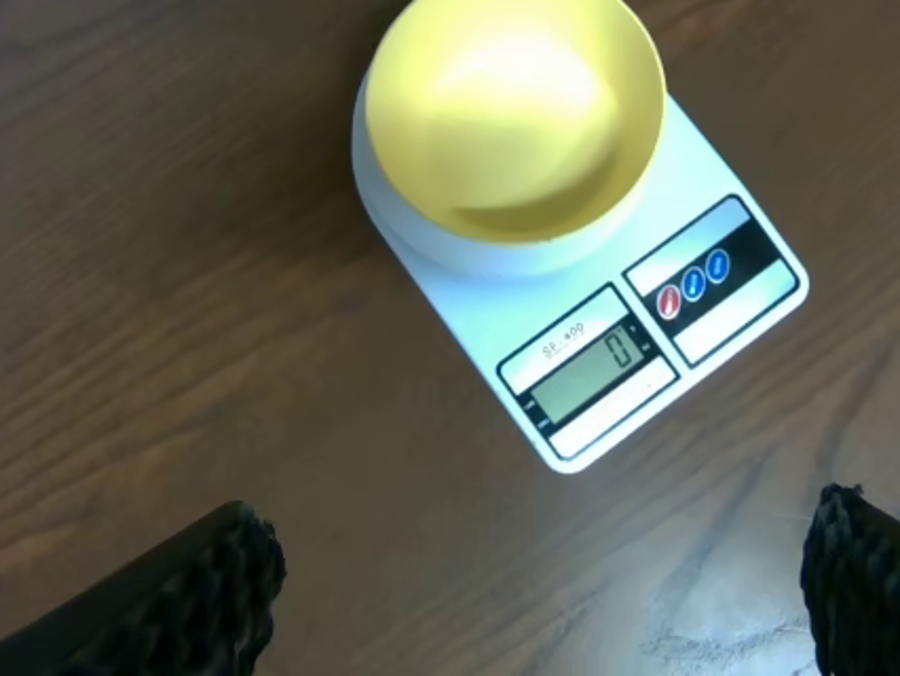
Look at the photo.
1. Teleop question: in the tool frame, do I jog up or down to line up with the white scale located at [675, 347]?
down
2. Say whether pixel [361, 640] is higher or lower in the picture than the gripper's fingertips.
lower
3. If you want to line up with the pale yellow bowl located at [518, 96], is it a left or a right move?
left
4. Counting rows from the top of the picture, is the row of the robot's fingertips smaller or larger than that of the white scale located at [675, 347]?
larger
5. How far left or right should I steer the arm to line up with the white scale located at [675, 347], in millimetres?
right: 61
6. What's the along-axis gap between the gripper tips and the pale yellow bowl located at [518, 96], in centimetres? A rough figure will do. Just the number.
25
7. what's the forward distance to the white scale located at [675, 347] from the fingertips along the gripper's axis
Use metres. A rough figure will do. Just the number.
0.21
